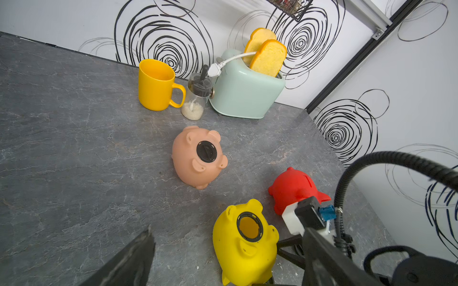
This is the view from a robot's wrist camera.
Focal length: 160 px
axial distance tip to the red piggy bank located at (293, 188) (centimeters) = 22
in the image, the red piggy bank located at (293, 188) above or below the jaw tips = above
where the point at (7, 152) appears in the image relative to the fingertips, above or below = above
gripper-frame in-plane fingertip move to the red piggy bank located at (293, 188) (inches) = right 6, then down 6
